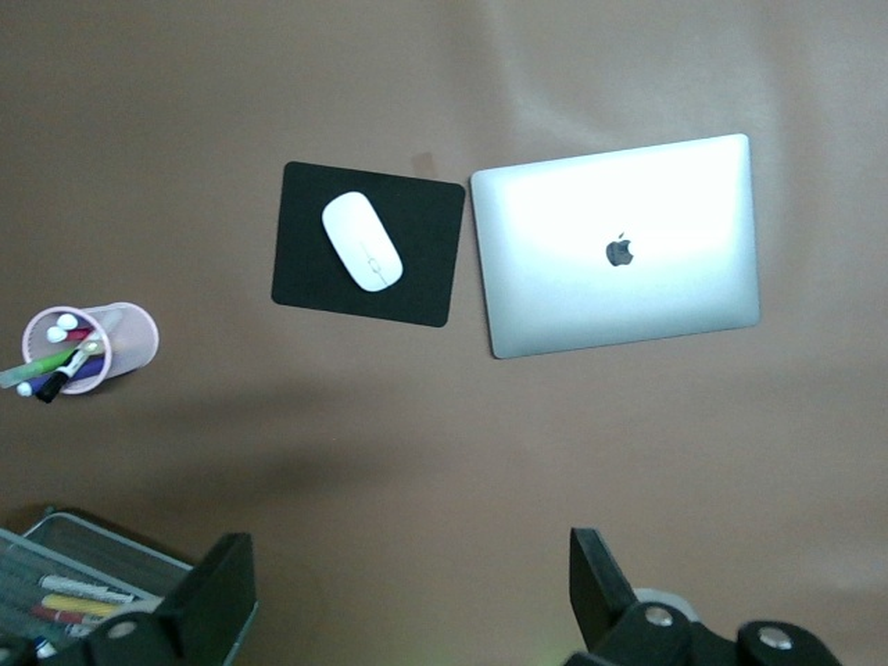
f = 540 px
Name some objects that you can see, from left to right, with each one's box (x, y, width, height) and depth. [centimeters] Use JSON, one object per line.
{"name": "marker pen", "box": [0, 348, 75, 40], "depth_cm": 52.6}
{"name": "marker pen", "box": [17, 357, 87, 40], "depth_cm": 55.5}
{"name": "pink pen holder", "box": [22, 302, 138, 92], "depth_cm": 59.1}
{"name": "mesh metal tray", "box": [24, 512, 167, 85], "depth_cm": 63.6}
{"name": "marker pen", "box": [31, 605, 73, 21], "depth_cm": 62.4}
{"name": "marker pen", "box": [35, 333, 66, 71], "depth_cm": 52.8}
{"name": "marker pen", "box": [39, 574, 97, 30], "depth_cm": 62.0}
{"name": "marker pen", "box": [42, 594, 77, 23], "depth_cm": 62.0}
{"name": "marker pen", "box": [46, 326, 47, 18], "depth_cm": 50.8}
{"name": "marker pen", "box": [57, 312, 33, 18], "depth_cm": 51.2}
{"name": "black mouse pad", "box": [272, 162, 193, 164], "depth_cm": 60.4}
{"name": "white computer mouse", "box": [322, 191, 82, 100], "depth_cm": 58.8}
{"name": "silver laptop", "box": [472, 135, 287, 223], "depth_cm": 59.3}

